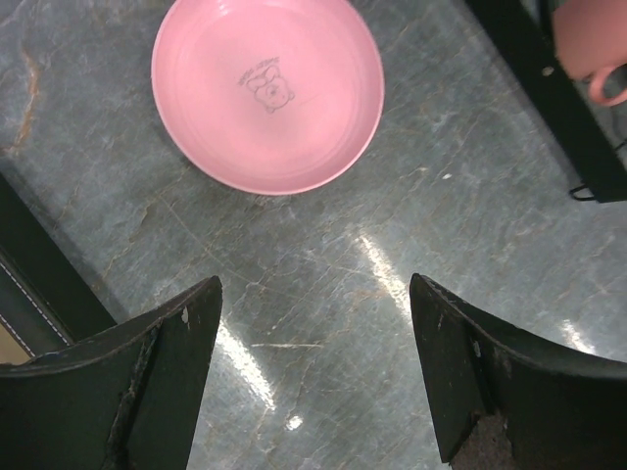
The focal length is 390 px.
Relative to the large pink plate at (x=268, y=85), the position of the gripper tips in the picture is lower.
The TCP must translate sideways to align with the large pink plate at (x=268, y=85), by 4.4cm left.
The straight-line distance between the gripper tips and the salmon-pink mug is 37.9cm.
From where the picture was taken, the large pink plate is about 35.0cm away.
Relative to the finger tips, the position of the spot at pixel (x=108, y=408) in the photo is lower.
